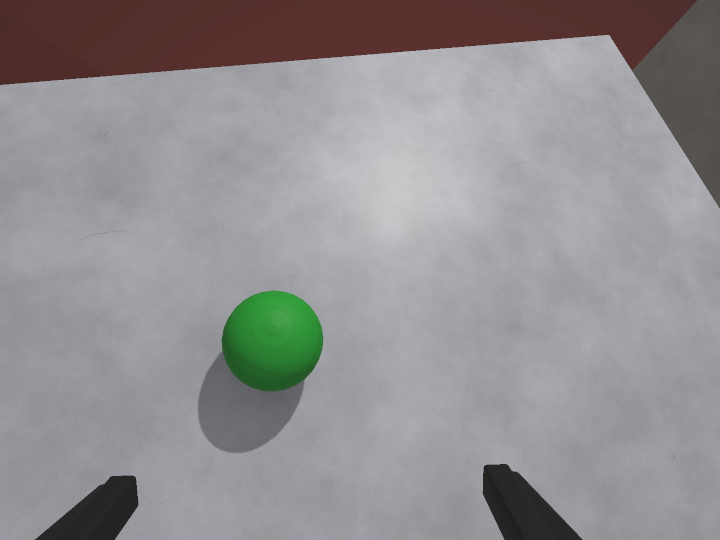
Input: Depth to the ball at x=272, y=341, please.
Output: about 22.8 cm
Input: what is distance of the spot at x=222, y=139 to the camera
Output: about 33.5 cm
Input: Compute the depth of the spot at x=374, y=267 in camera coordinates.
Output: about 31.6 cm
Input: Quick one: depth of the spot at x=614, y=37?
Output: about 177.0 cm
